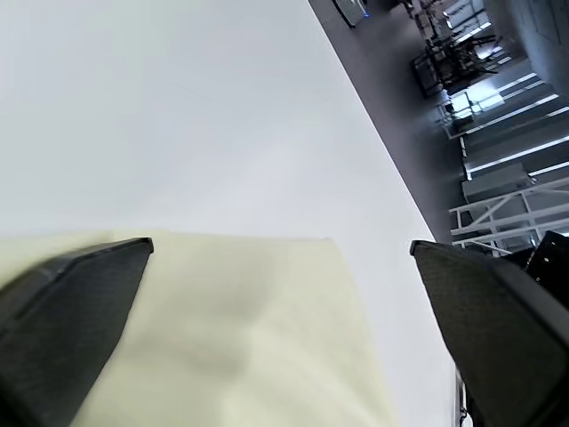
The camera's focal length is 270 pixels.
Depth of the point at x=133, y=315 minus depth of the point at x=485, y=392? Answer: 2.9 cm
Guess how far the point at x=453, y=257 is from the lens. Answer: 7.6 cm
Find the depth of the point at x=87, y=389. Answer: 6.8 cm
What is the distance between the camera and the point at x=68, y=374? Answer: 6.2 cm
The point at x=453, y=257 from the point at x=314, y=66, distance? Answer: 25.5 cm
Quick one: depth of the point at x=314, y=66? Answer: 26.7 cm
Distance, the point at x=87, y=389 to the point at x=125, y=254? Answer: 3.5 cm
Report the depth value at the point at x=125, y=254. Answer: 8.0 cm
